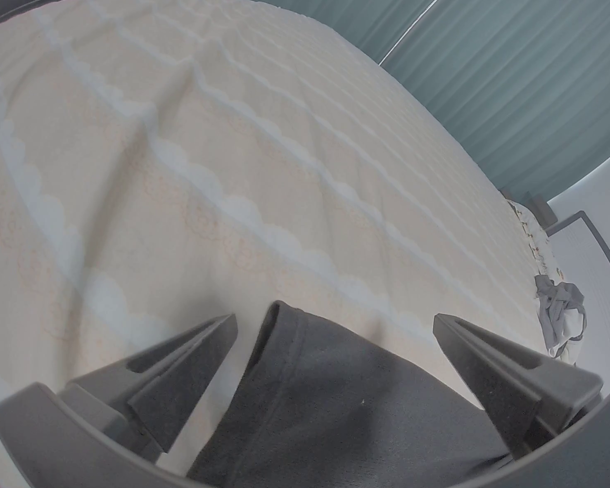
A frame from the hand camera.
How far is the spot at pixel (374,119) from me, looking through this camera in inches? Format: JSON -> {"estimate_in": 12}
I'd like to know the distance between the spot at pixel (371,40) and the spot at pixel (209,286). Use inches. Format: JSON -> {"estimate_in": 62}
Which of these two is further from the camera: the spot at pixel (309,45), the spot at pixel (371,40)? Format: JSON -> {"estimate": "spot at pixel (371,40)"}
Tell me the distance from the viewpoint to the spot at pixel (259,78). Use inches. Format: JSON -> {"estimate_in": 7}
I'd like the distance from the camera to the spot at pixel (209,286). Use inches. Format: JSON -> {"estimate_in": 4}
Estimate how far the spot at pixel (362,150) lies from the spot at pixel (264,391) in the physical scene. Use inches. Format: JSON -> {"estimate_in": 9}
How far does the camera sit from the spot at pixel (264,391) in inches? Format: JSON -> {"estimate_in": 3}
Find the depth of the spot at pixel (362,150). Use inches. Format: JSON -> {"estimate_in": 9}
